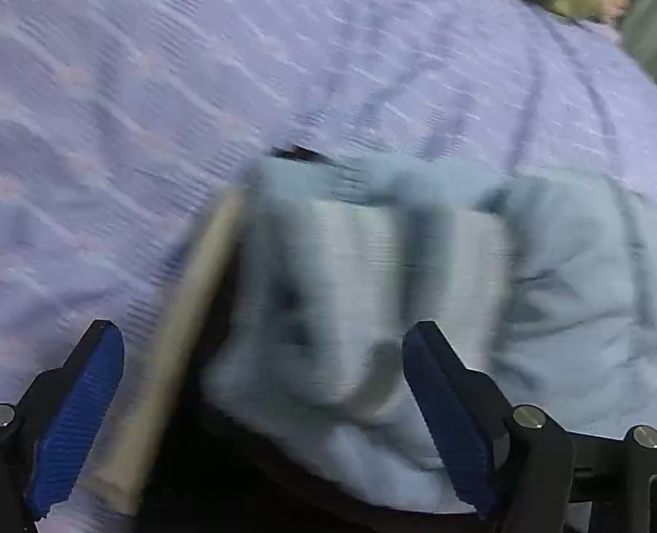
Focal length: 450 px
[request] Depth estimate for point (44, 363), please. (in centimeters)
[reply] Relative to the camera, point (44, 363) sits at a depth of 25.5 centimeters.
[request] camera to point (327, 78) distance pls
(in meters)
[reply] The range from the camera to point (327, 78) is 0.433 meters.
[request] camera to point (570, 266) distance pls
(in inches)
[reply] The z-distance from the camera to point (570, 266) is 5.5 inches.
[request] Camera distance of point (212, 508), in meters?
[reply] Point (212, 508) lies at roughly 0.215 meters from the camera.
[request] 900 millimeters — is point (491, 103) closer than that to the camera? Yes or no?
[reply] Yes.
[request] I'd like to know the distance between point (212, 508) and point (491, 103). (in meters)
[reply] The vector from point (212, 508) to point (491, 103) has a length of 0.566 meters.
